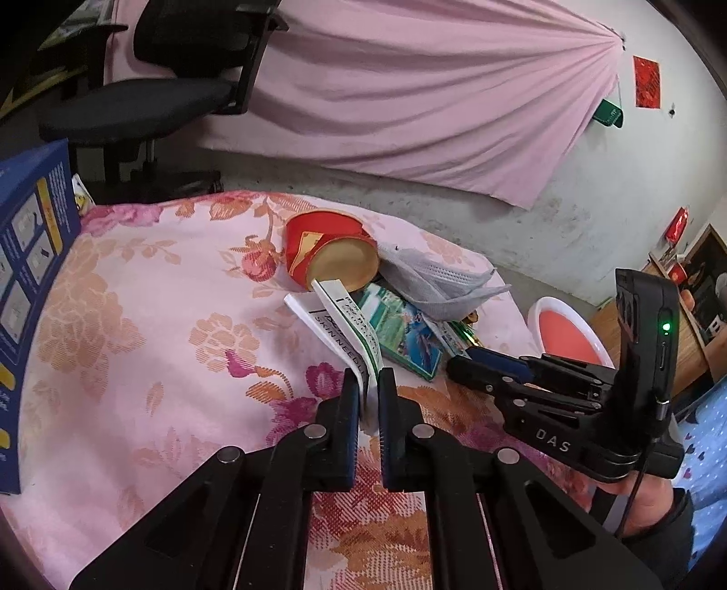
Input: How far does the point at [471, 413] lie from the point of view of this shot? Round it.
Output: 0.16 m
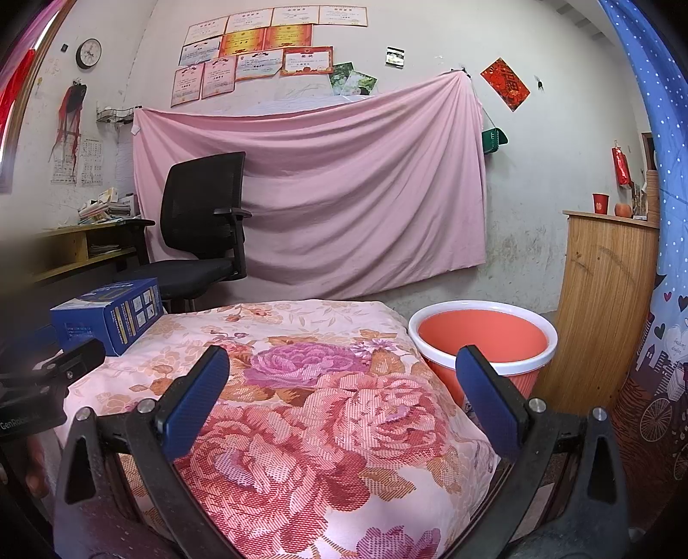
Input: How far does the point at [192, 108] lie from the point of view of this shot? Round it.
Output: 1.05 m
